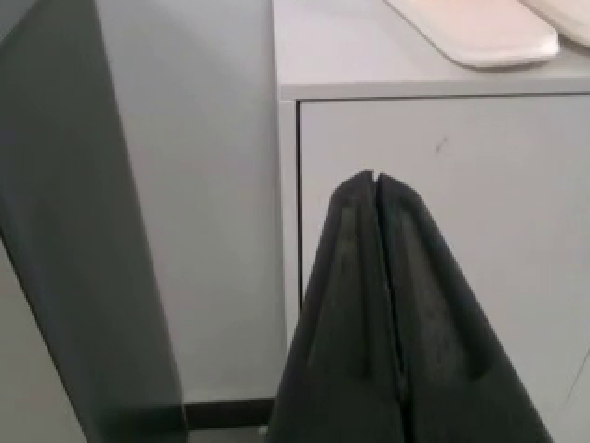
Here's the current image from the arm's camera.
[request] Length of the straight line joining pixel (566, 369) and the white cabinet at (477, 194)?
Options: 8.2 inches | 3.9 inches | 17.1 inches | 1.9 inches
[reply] 8.2 inches
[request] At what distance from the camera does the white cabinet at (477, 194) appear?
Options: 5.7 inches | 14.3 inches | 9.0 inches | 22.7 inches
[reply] 14.3 inches
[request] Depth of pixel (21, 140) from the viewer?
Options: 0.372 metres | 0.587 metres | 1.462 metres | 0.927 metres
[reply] 0.372 metres
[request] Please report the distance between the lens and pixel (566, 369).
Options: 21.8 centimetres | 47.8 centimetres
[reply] 47.8 centimetres
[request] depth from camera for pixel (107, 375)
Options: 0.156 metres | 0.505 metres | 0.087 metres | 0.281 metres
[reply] 0.505 metres
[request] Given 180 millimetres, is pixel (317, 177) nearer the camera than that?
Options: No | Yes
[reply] No
